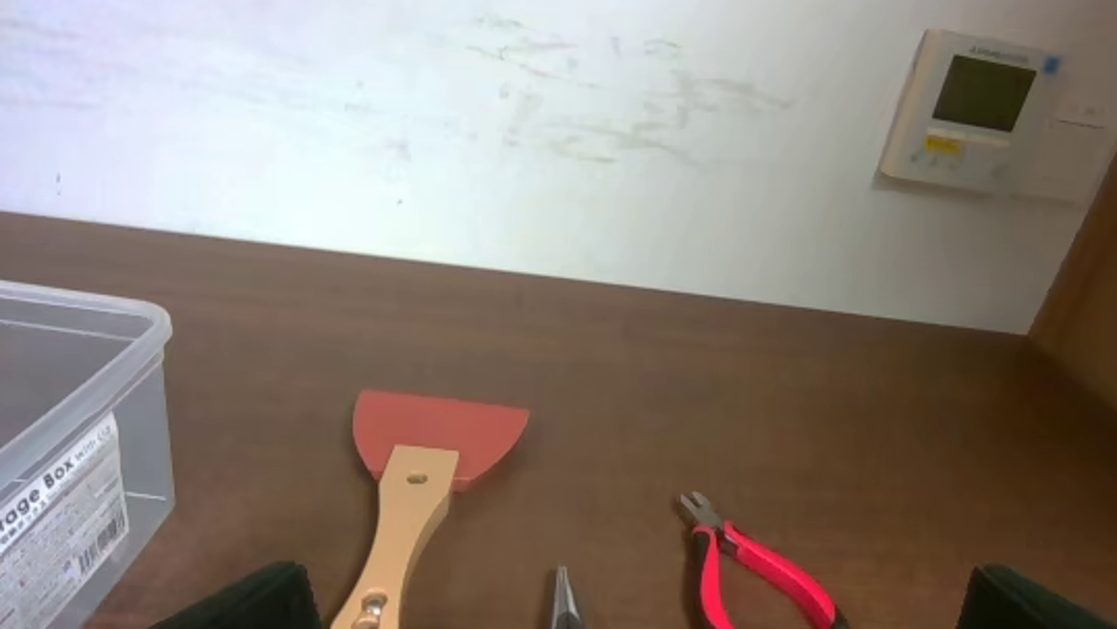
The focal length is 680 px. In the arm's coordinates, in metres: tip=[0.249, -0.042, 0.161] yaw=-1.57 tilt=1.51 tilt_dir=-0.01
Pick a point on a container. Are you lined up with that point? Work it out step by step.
Container: pixel (73, 416)
Where the gripper would land if lowered straight down: below the picture
Error right in the picture ~ -0.175 m
Error up in the picture ~ 0.116 m
Picture right, in the arm's axes = (cos(yaw), sin(yaw)) = (cos(-1.57), sin(-1.57)) = (0.001, -1.000)
Picture up, in the arm's axes = (-sin(yaw), cos(yaw)) = (1.000, 0.001)
Move = error right * picture right + error up * picture up = -0.175 * (0.001, -1.000) + 0.116 * (1.000, 0.001) = (0.116, 0.175) m
Goal = tip + move = (0.249, -0.042) + (0.116, 0.175) = (0.365, 0.133) m
Length of the move = sqrt(0.116**2 + 0.175**2) = 0.210 m
Lined up (within 0.02 m)? 0.210 >= 0.02, so no
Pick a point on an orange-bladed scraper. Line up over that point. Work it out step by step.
Orange-bladed scraper: pixel (428, 439)
Where the gripper would land if lowered straight down: below the picture
Error right in the picture ~ -0.089 m
Error up in the picture ~ 0.238 m
Picture right, in the arm's axes = (cos(yaw), sin(yaw)) = (cos(-1.57), sin(-1.57)) = (0.001, -1.000)
Picture up, in the arm's axes = (-sin(yaw), cos(yaw)) = (1.000, 0.001)
Move = error right * picture right + error up * picture up = -0.089 * (0.001, -1.000) + 0.238 * (1.000, 0.001) = (0.238, 0.089) m
Goal = tip + move = (0.249, -0.042) + (0.238, 0.089) = (0.487, 0.047) m
Length of the move = sqrt(0.238**2 + 0.089**2) = 0.254 m
Lined up before the move (within 0.02 m)? 0.254 >= 0.02, so no
